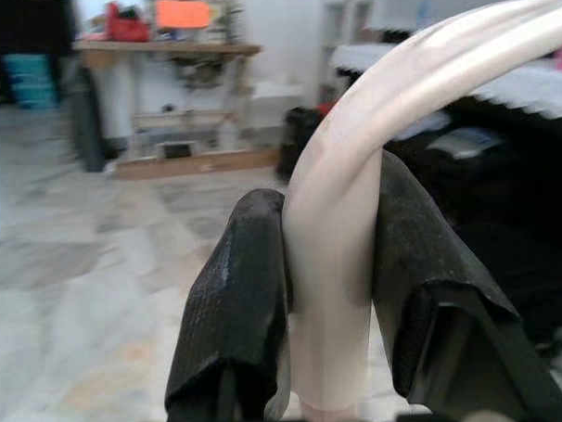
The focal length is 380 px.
Q1. please estimate depth for the point at (312,299)
Answer in millimeters. Number only.
A1. 80

Q2. What's the straight distance from the point at (70,371) over to the point at (370,292), in millimeters? Number only.
A2. 1098

Q3. How far apart are the point at (350,351) and the point at (312,299) in real space, point to point, in millimeters? Number only.
A3. 21

Q4. Relative to the camera, is the point at (70,371) nearer than the point at (370,292)? True or false?
A4. False.

Q5. How much distance separates the camera from the point at (350,351), in millimeters? Number only.
A5. 92

Q6. Tell me how far into the scene the point at (107,405) sits, measured from the camera. Answer in millimeters. Number only.
A6. 882

